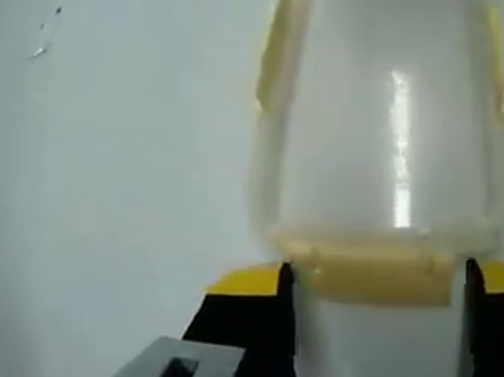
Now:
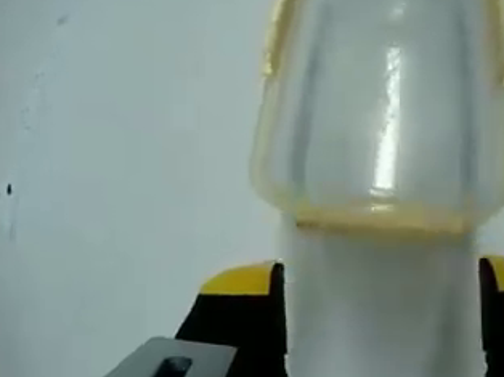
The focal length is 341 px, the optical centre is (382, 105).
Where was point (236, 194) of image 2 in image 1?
out of view
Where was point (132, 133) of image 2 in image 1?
out of view
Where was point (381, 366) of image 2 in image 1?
out of view
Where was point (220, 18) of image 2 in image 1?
out of view
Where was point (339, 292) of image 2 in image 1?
out of view
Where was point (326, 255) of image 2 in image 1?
out of view
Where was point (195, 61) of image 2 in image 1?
out of view
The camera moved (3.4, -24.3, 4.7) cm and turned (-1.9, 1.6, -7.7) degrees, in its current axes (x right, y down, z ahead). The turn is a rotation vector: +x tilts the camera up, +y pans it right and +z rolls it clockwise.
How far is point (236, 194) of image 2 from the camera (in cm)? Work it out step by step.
Match in image 1: out of view, so can't triangulate
Depth by eye ≈ 19.4 cm
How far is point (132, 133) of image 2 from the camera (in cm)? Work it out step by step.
Match in image 1: out of view, so can't triangulate
Depth by eye ≈ 20.8 cm
